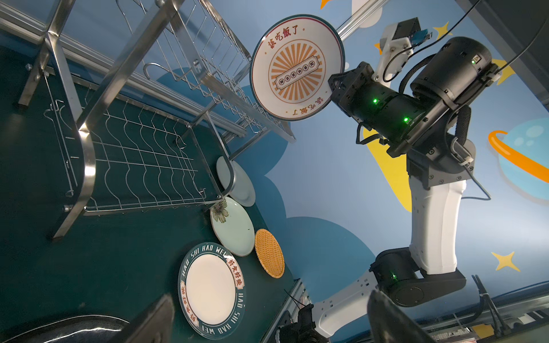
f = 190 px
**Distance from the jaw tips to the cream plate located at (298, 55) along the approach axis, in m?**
0.414 metres

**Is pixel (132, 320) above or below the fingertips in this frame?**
below

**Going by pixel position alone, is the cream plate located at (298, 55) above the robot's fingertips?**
yes

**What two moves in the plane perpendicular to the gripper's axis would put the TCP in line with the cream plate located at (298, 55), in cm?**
5.8 centimetres right / 13.7 centimetres up

